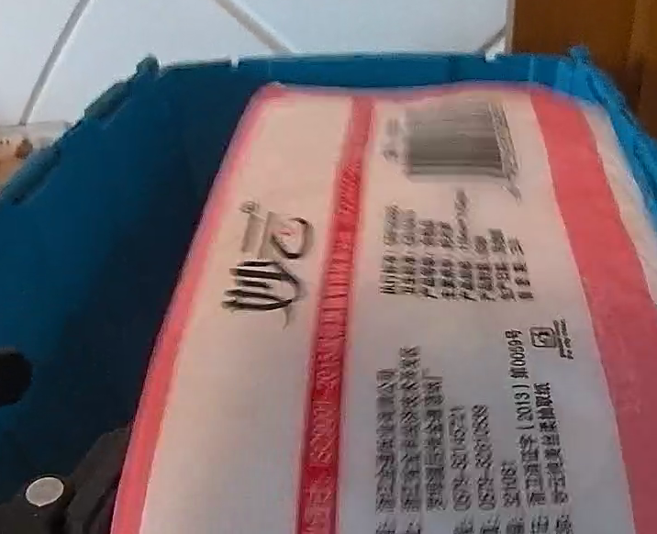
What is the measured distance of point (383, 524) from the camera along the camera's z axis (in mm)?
68

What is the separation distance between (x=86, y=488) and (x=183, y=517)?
2.1 cm

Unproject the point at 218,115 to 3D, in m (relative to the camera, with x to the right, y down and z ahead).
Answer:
(-0.107, -0.140, 0.516)

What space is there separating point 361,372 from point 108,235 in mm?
376

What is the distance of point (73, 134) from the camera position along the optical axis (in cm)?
36.9

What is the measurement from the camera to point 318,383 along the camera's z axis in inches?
3.26

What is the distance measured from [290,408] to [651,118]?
52.2 centimetres

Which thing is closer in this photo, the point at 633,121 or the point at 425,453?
the point at 425,453

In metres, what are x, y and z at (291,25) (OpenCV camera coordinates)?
(-0.050, -0.275, 0.611)

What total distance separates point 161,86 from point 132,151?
3.16 inches

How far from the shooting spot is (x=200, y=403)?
8.3 cm

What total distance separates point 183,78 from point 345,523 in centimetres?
49.6

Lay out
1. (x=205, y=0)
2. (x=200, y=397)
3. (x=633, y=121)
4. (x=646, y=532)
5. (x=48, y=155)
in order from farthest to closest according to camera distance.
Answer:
(x=205, y=0) → (x=48, y=155) → (x=633, y=121) → (x=200, y=397) → (x=646, y=532)

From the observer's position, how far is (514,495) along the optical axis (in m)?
0.068

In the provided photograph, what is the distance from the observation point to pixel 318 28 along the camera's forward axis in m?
0.609

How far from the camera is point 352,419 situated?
0.078m

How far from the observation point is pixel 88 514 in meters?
0.077

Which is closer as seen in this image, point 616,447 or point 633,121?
point 616,447

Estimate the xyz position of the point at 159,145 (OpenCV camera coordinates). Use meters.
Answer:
(-0.157, -0.106, 0.493)

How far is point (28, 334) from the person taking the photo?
12.46 inches

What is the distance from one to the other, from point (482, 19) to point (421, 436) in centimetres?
59.4

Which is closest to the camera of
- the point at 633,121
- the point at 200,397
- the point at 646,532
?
the point at 646,532

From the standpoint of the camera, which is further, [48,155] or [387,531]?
[48,155]
